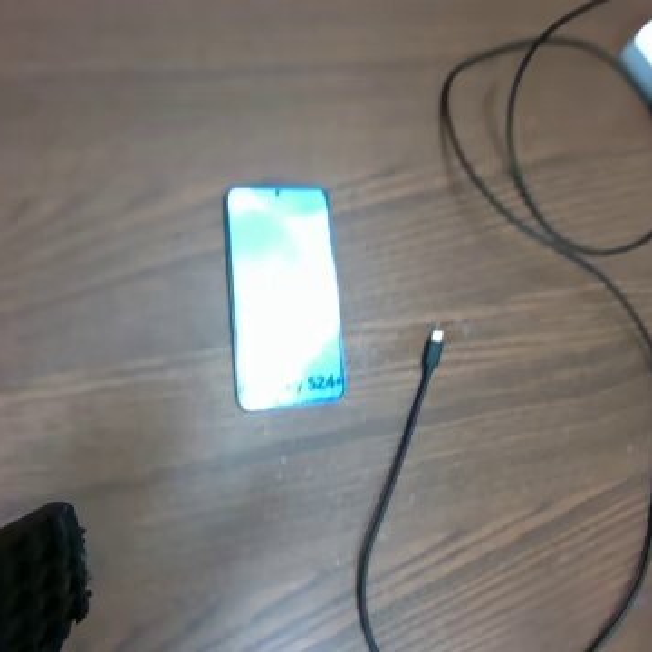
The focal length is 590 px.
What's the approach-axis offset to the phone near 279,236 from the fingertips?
About 33.9 cm along the axis.
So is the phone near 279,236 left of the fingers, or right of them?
I'd say left.
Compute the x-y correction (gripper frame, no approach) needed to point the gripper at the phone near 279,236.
Move 6.3 cm left and 5.6 cm down.
